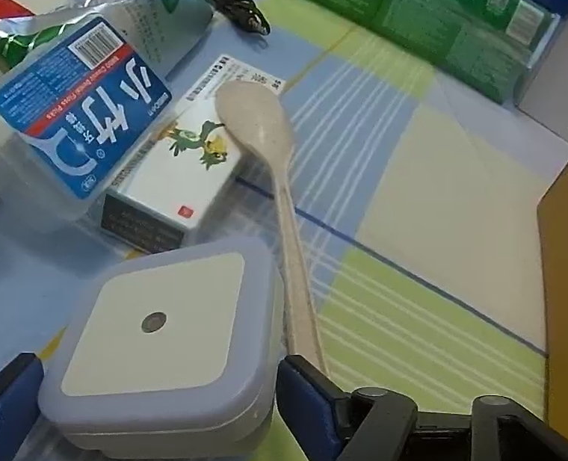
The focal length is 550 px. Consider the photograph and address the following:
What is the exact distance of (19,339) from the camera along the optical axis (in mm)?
168

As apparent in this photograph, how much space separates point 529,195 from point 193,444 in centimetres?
32.1

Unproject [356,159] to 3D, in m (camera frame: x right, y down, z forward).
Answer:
(0.041, -0.039, 0.312)

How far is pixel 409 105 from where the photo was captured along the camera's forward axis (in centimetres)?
38.3

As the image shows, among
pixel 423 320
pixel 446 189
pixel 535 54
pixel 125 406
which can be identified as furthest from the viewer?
pixel 535 54

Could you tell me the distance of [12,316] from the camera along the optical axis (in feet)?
0.567

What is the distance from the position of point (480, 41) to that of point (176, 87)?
0.264 m

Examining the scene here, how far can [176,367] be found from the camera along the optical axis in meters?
0.123

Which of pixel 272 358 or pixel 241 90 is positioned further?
pixel 241 90

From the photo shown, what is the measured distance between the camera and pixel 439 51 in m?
0.439

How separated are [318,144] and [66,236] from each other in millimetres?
154

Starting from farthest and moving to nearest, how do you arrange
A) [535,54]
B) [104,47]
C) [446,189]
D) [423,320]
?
[535,54], [446,189], [423,320], [104,47]

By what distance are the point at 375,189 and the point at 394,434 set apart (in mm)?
224

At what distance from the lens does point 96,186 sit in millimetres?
185

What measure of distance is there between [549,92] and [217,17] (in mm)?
290

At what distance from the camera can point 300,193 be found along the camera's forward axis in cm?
27.5

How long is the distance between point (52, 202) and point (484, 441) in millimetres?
152

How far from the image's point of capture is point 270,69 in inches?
13.76

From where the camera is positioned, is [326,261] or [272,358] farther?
[326,261]

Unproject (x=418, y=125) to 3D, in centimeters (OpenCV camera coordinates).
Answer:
(9.3, -6.9, 36.8)

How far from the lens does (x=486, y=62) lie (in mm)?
430

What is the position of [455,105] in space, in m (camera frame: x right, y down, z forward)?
(0.136, -0.094, 0.414)

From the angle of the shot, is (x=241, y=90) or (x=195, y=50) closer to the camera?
(x=241, y=90)
